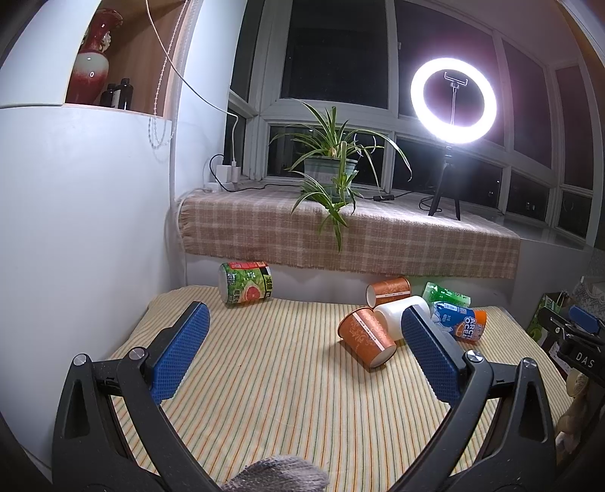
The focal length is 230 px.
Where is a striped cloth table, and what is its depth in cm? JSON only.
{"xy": [284, 379], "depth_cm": 28.7}
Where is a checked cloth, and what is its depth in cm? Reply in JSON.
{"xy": [352, 235], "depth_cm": 48.8}
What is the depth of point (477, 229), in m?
0.46
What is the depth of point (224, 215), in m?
0.49
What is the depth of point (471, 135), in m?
0.46
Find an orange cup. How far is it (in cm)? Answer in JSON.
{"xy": [366, 337], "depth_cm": 31.4}
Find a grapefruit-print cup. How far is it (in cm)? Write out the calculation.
Position in the image: (246, 283)
Edge pixels: (241, 261), (248, 303)
Apparent size = √((248 − 241)² + (303 − 261)²) = 43 px
Actual size ≈ 8.5 cm
Distance from the camera = focal length × actual size ÷ apparent size = 230 × 8.5 ÷ 43 = 45.5 cm
